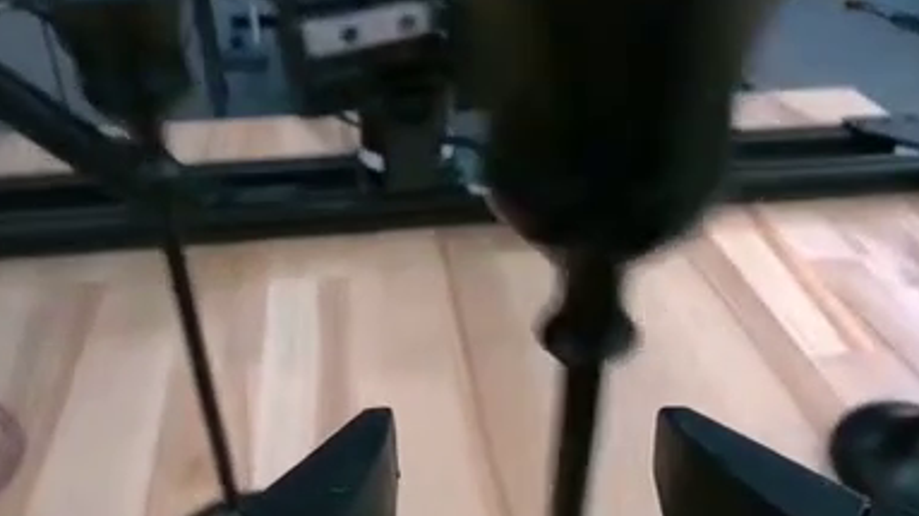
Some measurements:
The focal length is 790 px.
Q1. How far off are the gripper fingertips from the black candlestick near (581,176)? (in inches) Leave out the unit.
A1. 2.0

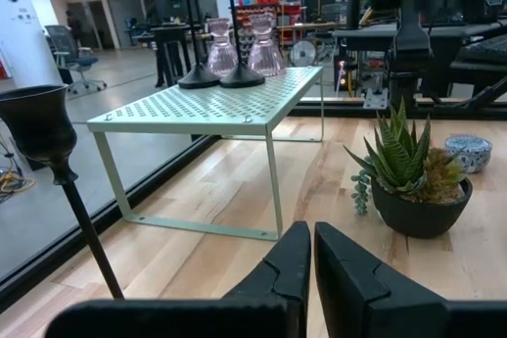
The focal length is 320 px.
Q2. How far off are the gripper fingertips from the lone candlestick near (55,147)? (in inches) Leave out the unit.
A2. 5.1

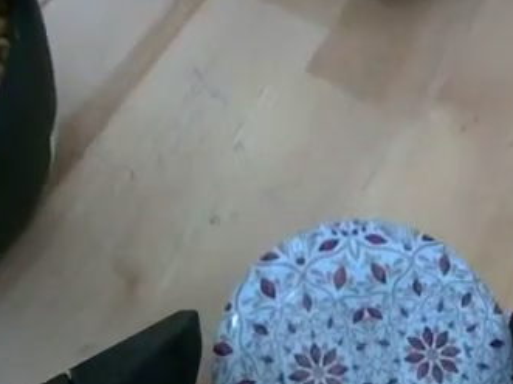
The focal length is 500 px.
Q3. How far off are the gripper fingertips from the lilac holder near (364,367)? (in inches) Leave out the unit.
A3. 0.4

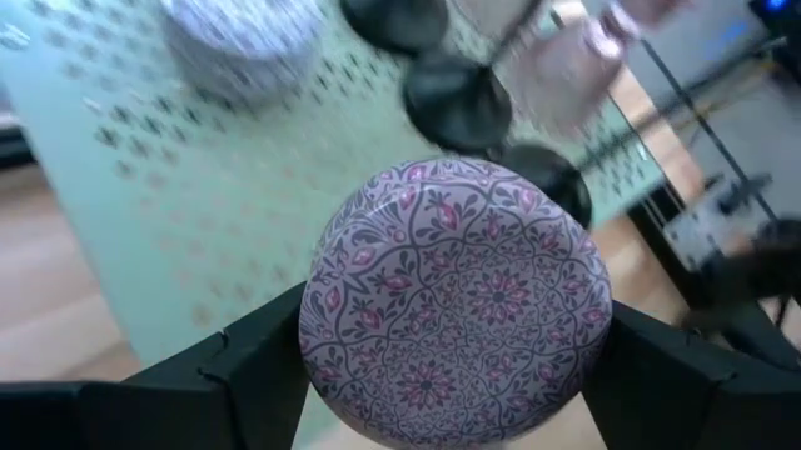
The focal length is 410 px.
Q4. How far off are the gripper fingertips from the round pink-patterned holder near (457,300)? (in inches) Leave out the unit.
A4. 1.2

